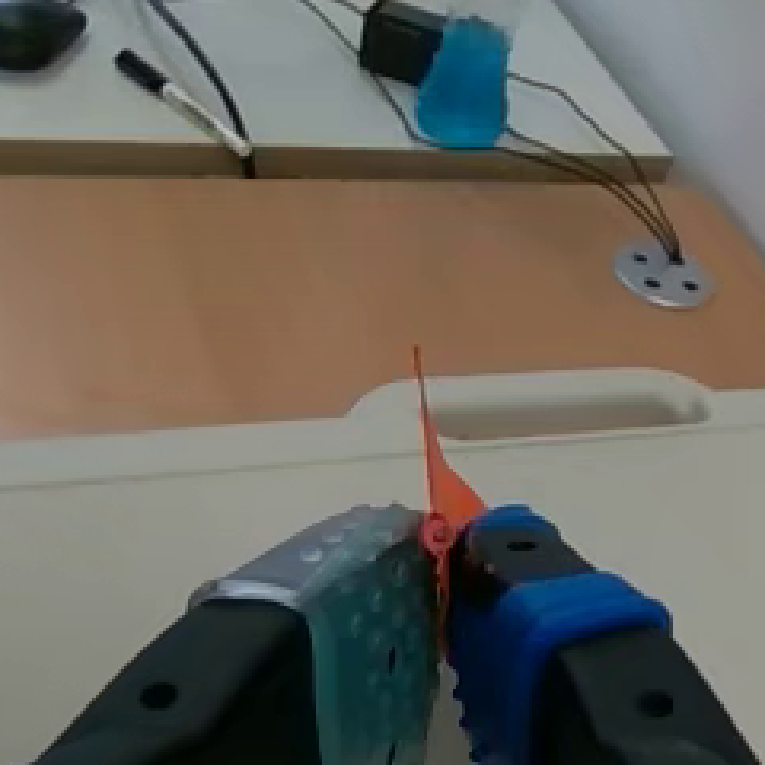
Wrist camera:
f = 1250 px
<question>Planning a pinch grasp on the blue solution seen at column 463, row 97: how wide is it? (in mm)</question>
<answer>Approximately 58 mm</answer>
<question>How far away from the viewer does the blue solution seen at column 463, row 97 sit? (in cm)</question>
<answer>Approximately 90.7 cm</answer>
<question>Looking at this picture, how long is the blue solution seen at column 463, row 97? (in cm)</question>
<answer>Approximately 9.0 cm</answer>
